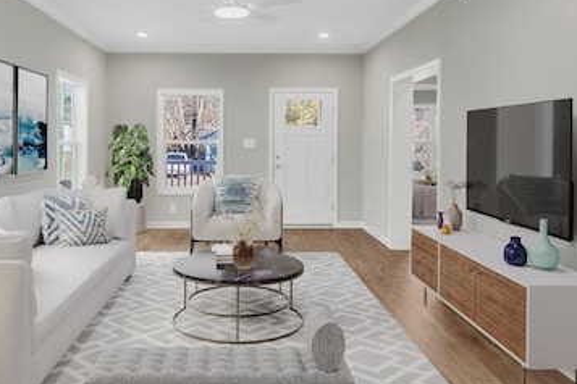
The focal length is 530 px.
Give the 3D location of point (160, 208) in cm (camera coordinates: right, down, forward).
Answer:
(-196, 25, 798)

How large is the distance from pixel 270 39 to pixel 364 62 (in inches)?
63.9

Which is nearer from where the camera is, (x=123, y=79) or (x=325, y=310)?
(x=325, y=310)

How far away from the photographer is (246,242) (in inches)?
151

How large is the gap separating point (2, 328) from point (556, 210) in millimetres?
3045

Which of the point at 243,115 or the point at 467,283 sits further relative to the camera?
the point at 243,115

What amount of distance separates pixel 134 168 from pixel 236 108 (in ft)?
5.82

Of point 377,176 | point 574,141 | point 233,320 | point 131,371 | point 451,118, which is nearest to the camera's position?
point 131,371

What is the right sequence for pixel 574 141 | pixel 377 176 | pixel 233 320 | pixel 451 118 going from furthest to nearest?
pixel 377 176, pixel 451 118, pixel 233 320, pixel 574 141

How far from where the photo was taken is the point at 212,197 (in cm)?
603

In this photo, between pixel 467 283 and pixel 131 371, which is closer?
pixel 131 371

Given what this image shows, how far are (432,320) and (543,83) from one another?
190 cm

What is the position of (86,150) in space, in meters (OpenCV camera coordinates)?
(-2.69, -0.55, 6.80)

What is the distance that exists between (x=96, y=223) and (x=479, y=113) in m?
3.20

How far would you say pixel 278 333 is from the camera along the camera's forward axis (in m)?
3.78

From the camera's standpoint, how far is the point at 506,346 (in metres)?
3.10

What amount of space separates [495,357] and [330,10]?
147 inches

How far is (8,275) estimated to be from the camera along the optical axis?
2436mm

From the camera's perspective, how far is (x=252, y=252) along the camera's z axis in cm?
390

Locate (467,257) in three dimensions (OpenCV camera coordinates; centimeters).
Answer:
(115, 41, 355)

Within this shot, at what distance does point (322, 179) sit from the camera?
8157 mm

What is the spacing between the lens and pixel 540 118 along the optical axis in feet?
10.8

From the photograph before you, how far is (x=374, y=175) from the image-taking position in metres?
7.53
